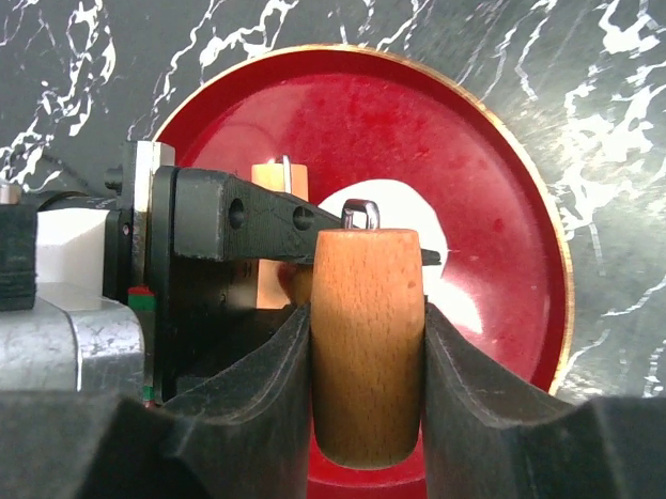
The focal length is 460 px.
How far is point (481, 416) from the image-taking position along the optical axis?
0.198 feet

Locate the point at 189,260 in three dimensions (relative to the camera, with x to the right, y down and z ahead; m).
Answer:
(-0.038, 0.003, 0.127)

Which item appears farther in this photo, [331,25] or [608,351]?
[331,25]

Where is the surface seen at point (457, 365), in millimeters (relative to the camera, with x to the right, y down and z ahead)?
(25, 23, 90)

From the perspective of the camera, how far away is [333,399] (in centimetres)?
11.9

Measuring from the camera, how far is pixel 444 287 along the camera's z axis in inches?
11.11

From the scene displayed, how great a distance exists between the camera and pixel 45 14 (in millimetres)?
374

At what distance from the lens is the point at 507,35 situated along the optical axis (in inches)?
10.02

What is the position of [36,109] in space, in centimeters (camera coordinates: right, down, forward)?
(-23.4, -11.1, 38.9)

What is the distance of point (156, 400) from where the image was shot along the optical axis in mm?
126

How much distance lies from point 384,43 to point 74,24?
0.799 ft

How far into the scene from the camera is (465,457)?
6.8 cm

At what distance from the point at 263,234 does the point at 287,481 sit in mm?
66

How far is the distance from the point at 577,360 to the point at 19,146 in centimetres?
44.9

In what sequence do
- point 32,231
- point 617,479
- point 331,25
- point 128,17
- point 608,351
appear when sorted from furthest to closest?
point 128,17, point 331,25, point 608,351, point 32,231, point 617,479

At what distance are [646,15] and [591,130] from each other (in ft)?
0.207

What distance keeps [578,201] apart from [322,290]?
196 mm

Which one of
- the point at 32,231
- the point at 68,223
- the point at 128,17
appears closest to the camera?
the point at 32,231

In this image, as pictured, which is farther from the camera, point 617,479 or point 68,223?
point 68,223

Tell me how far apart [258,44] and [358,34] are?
0.229 feet

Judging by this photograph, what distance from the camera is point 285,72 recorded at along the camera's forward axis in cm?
29.4

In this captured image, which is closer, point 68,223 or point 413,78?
point 68,223

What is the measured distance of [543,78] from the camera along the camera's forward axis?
0.250m
